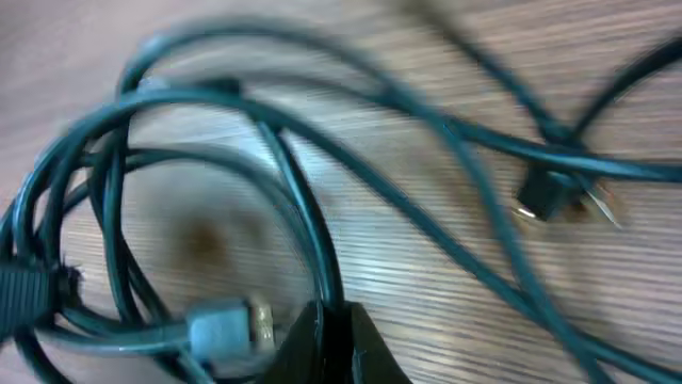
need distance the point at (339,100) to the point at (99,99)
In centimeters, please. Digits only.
22.7
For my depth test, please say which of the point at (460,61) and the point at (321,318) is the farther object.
point at (460,61)
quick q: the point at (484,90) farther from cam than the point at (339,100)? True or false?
False
